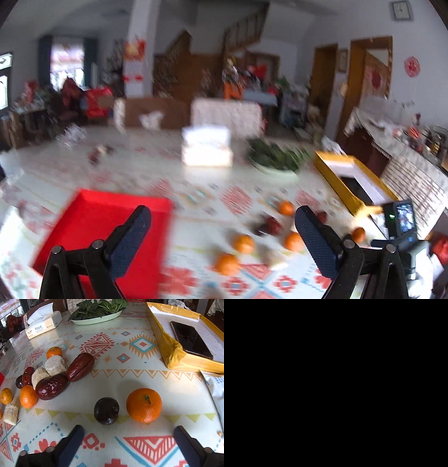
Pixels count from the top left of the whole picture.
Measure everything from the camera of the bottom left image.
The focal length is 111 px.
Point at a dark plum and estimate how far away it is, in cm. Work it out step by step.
Location: (106, 411)
Opposite edges: (104, 424), (108, 396)
Apparent size = √((108 − 104)² + (424 − 396)²) = 28 px
True size ≈ 2.8 cm
Depth = focal length × true size / apparent size = 111 × 2.8 / 28 = 11.1 cm
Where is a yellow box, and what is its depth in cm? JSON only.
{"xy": [174, 354], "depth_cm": 13.3}
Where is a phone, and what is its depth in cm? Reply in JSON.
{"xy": [191, 338], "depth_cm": 19.8}
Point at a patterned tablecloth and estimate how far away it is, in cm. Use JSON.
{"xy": [143, 459], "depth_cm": 9.8}
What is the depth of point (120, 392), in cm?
14.0
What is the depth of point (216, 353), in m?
0.20
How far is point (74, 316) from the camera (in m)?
0.25
